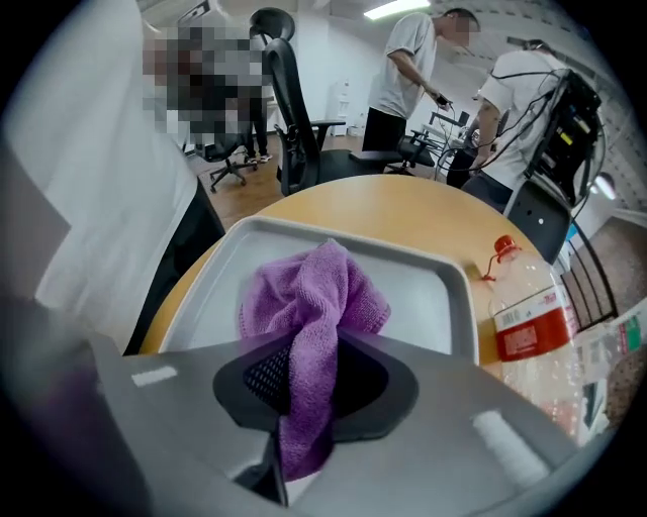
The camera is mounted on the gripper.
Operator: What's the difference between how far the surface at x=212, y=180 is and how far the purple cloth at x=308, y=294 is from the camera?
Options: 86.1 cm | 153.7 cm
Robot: 153.7 cm
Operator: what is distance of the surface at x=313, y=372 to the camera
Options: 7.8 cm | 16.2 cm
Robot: 7.8 cm
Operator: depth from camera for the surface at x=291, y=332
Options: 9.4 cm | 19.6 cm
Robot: 9.4 cm
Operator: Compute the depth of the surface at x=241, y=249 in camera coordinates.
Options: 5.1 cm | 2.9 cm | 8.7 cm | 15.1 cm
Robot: 15.1 cm
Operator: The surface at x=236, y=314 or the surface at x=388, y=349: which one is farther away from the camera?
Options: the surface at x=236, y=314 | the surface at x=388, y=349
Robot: the surface at x=236, y=314
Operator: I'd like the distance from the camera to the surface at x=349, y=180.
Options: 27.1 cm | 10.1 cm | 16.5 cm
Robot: 27.1 cm
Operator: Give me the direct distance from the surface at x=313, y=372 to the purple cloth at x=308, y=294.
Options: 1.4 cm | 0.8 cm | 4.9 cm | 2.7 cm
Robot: 4.9 cm
